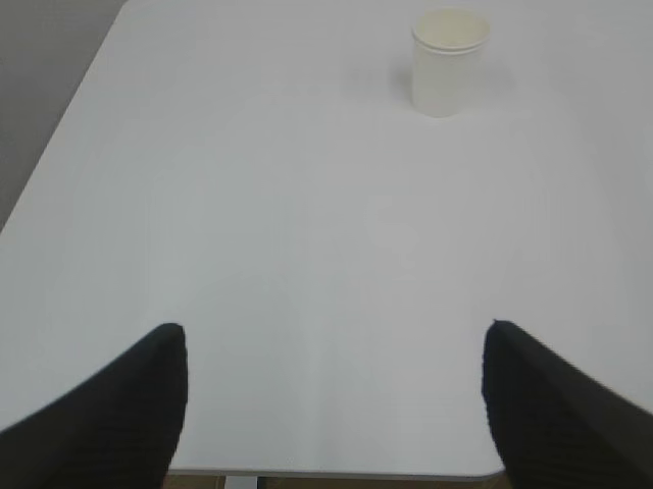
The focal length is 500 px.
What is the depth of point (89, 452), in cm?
7.4
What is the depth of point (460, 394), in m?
0.35
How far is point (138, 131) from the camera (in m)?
0.53
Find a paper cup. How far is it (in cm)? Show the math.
Location: (450, 36)
Edge pixels: (413, 50), (473, 71)
Size in the image = sqrt((473 - 413)**2 + (71 - 50)**2) = 64 px
Real size ~ 6.1 cm
Depth = focal length * real size / size in the image = 500 * 6.1 / 64 = 47.7 cm
